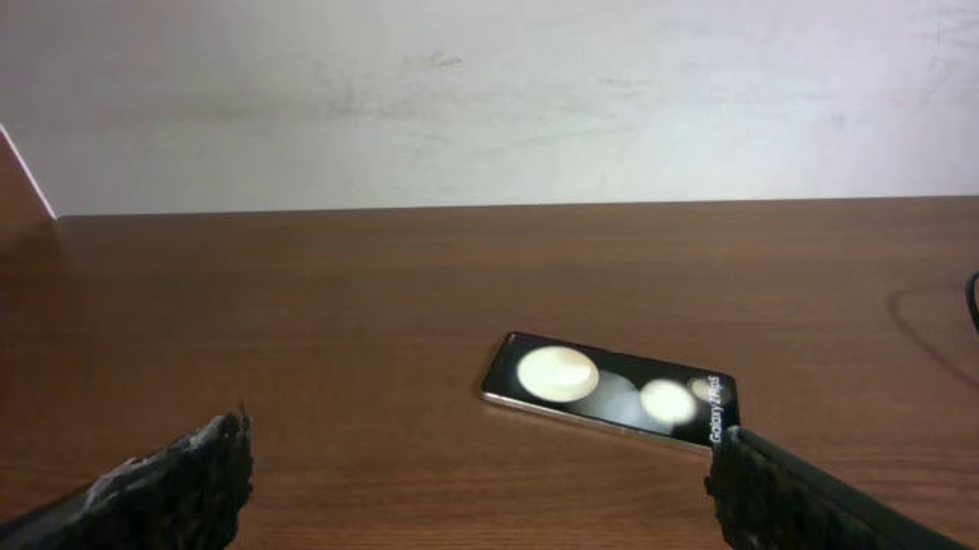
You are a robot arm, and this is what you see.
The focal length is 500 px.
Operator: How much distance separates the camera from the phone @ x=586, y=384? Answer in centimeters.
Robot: 33.9
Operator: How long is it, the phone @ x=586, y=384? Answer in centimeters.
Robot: 16.5
